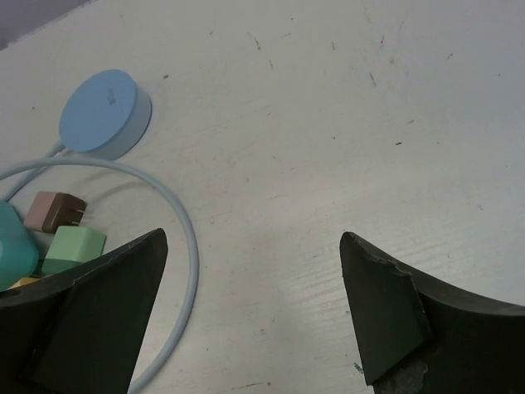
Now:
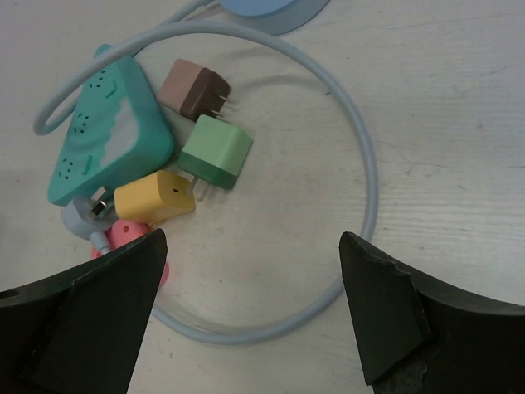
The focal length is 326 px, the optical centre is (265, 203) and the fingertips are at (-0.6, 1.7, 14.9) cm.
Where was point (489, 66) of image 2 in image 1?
[244, 144]
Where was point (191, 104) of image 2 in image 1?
[50, 221]
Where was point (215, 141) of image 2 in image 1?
[70, 242]
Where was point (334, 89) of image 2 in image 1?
[155, 185]
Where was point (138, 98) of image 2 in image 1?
[6, 228]
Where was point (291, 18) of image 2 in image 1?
[121, 146]
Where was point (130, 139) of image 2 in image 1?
out of view
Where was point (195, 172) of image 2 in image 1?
[54, 271]
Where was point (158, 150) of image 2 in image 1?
[23, 263]
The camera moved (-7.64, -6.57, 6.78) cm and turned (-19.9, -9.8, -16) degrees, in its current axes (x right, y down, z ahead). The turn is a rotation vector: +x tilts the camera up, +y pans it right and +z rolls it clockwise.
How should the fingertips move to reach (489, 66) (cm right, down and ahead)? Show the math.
In image 1: (244, 144)
Lens distortion: small
Corrected for the turn = (244, 144) rotated by (19.9, 9.8, 16) degrees = (338, 18)
Parallax in x = 338 - 489 = -151 px
Pixels from centre = 338 - 265 = 73 px
Depth = (focal length · move right - pixels from centre · move ahead) / parallax = (326 · (-7.64) - 73 · 6.78) / (-151) = (-2490.64 - 494.94) / (-151) = -2985.58 / (-151) = 19.8 cm
Right of the camera ≈ 13.9 cm
Down from the camera ≈ -8.4 cm
Offset = (right, down, depth) - fingertips = (13.9, -8.4, 19.8) - (-0.6, 1.7, 14.9) = (14.5, -10.1, 4.9) cm
Between the fingers? no
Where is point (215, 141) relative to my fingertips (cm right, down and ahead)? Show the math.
In image 1: (70, 242)
Lens distortion: small
Corrected for the turn = (70, 242) rotated by (19.9, 9.8, 16) degrees = (145, 83)
Parallax in x = 145 - 215 = -70 px
Pixels from centre = 145 - 265 = -120 px
Depth = (focal length · move right - pixels from centre · move ahead) / parallax = (326 · (-7.64) - (-120) · 6.78) / (-70) = (-2490.64 - (-813.6)) / (-70) = -1677.04 / (-70) = 24.0 cm
Right of the camera = (x - centre x) · depth / focal length = (215 - 265) · 24.0 / 326 = -3.7 cm
Down from the camera = (y - centre y) · depth / focal length = (141 - 203) · 24.0 / 326 = -4.6 cm
Offset = (right, down, depth) - fingertips = (-3.7, -4.6, 24.0) - (-0.6, 1.7, 14.9) = (-3.1, -6.3, 9.1) cm
Between the fingers? no
